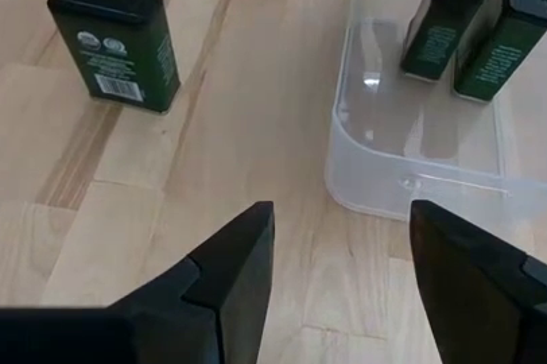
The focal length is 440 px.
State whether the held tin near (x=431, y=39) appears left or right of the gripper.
Right!
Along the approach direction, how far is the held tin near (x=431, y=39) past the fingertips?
204 millimetres from the fingertips.
